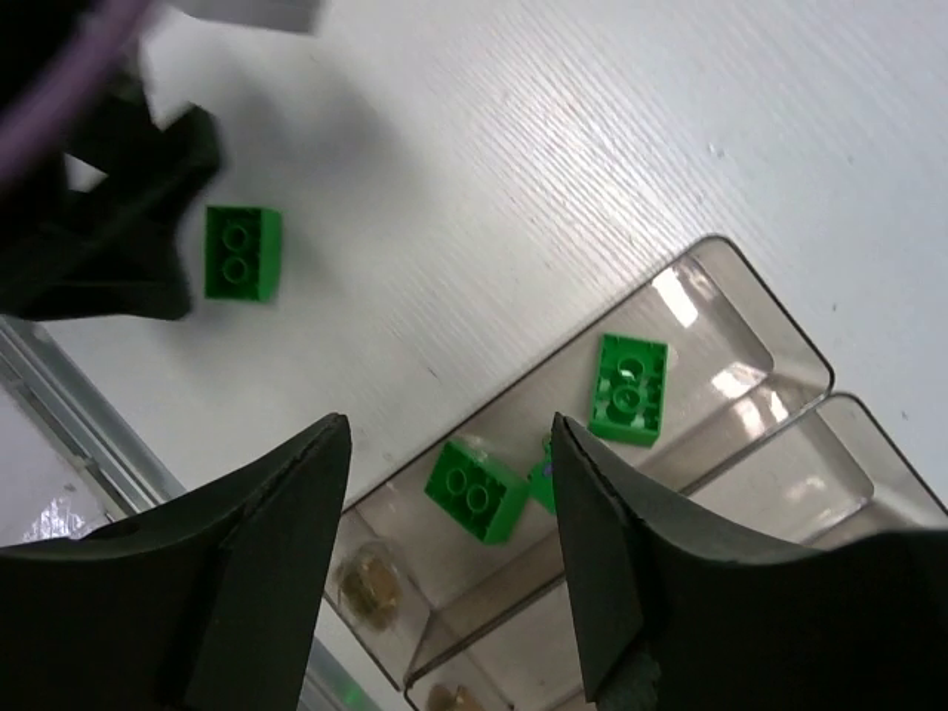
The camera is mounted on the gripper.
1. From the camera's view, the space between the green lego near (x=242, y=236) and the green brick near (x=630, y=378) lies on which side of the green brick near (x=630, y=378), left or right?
left
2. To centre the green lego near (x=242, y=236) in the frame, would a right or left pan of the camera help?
left
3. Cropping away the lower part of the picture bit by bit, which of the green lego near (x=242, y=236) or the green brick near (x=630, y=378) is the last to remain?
the green lego
